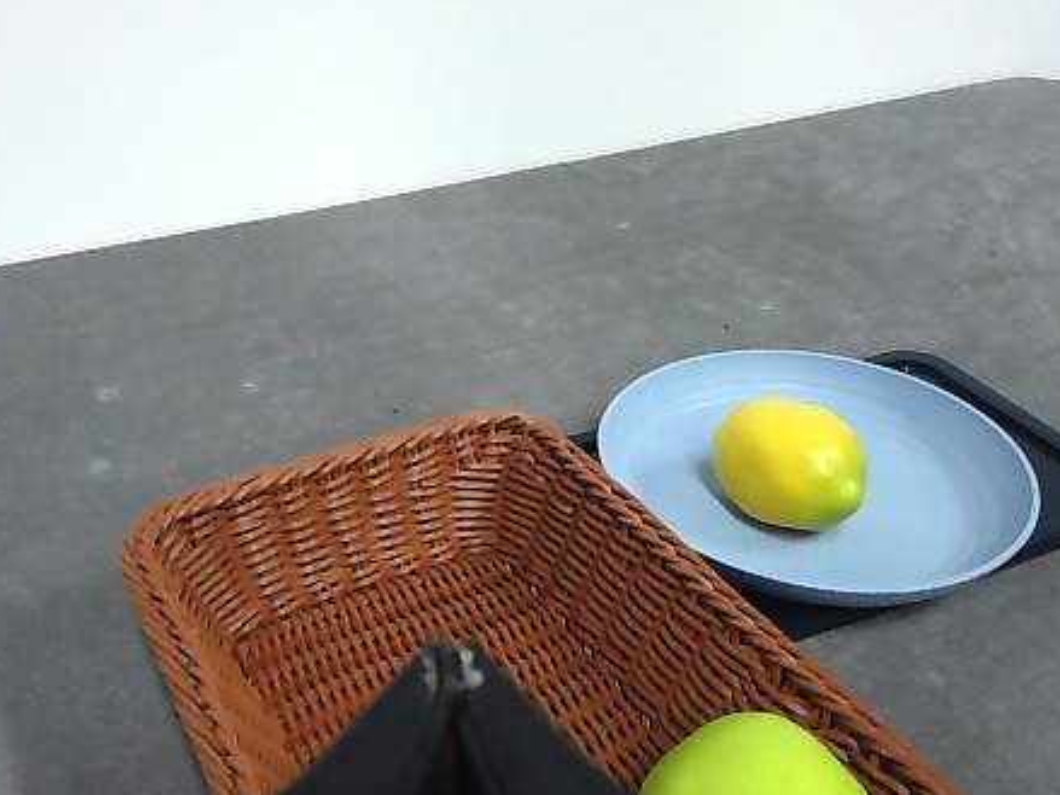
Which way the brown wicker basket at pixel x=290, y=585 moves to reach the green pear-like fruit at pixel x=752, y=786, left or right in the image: right.
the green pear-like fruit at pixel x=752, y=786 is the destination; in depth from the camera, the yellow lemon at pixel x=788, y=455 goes closer
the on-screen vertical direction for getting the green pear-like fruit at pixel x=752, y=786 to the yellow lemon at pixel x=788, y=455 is up
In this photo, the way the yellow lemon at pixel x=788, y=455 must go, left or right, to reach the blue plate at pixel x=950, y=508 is right.
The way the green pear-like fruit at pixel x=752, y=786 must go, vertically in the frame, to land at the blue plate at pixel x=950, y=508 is up.
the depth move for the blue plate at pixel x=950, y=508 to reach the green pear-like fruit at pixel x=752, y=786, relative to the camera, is closer
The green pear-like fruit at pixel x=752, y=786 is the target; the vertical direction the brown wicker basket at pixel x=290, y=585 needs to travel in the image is down.
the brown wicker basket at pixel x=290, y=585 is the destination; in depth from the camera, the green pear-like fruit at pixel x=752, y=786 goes farther
